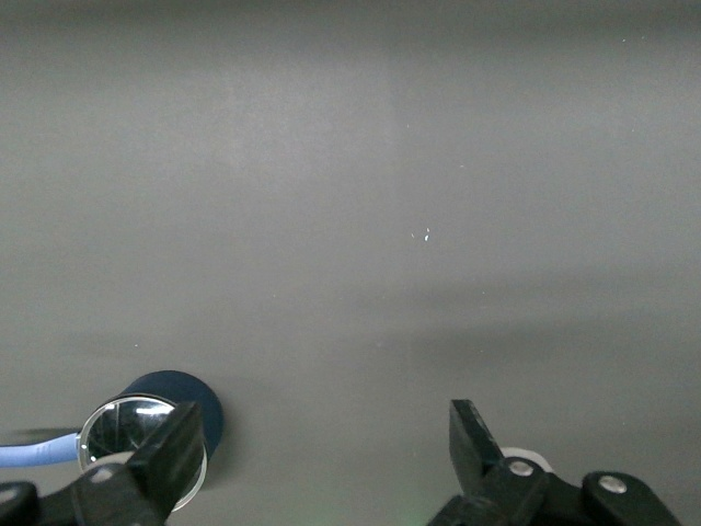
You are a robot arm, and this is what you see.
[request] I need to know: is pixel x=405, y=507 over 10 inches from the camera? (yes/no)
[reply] Yes.
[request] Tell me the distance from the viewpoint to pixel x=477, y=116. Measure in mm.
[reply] Around 546 millimetres.
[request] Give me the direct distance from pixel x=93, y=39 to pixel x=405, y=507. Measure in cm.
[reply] ~80.0 centimetres
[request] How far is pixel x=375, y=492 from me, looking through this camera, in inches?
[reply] About 26.0 inches.
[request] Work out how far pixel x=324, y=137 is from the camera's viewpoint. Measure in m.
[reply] About 0.557 metres from the camera.
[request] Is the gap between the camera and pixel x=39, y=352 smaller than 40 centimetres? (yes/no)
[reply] No.
